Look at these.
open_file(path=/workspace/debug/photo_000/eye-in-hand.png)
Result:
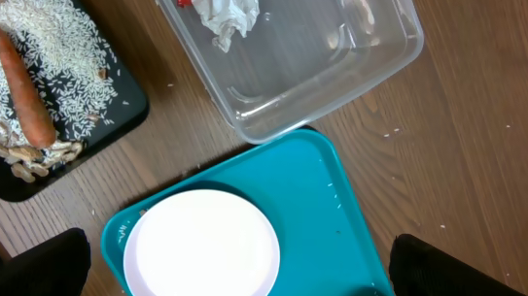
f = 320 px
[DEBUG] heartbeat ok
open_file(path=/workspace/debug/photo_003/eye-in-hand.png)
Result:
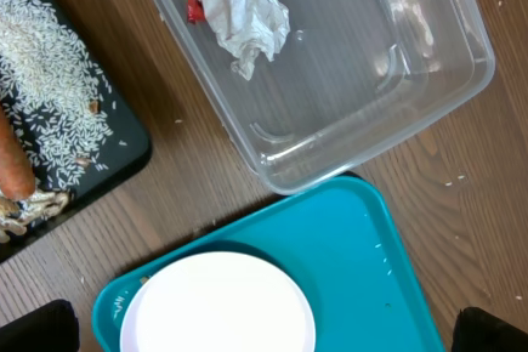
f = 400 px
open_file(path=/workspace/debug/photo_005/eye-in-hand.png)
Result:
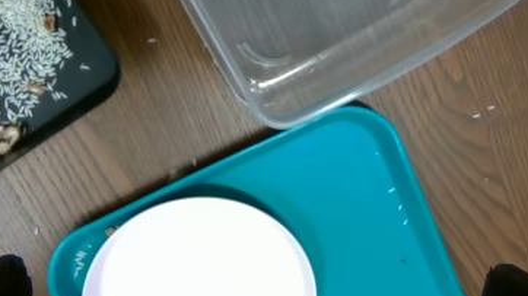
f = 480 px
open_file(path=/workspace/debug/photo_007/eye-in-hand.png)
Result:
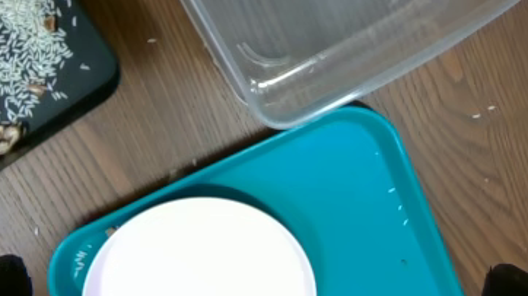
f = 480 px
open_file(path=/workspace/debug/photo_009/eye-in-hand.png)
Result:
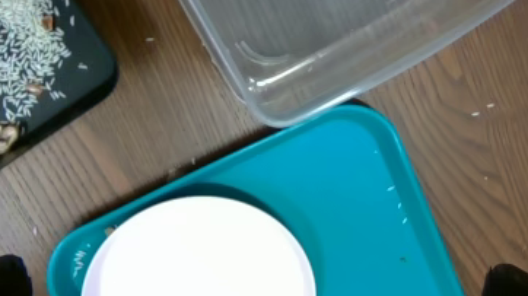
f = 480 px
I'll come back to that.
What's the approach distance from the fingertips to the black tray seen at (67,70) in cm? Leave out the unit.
25
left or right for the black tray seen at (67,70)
left
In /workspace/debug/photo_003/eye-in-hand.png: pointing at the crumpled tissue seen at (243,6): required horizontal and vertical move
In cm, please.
left: 2, then up: 6
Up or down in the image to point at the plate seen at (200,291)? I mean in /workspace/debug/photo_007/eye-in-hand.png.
down
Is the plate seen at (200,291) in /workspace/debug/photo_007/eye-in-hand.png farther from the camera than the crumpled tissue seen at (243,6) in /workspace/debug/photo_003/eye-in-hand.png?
yes
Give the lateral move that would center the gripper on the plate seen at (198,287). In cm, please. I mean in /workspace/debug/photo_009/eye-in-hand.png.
left: 5
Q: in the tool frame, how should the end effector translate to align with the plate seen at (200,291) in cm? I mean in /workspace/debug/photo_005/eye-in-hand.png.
left: 5, then down: 22
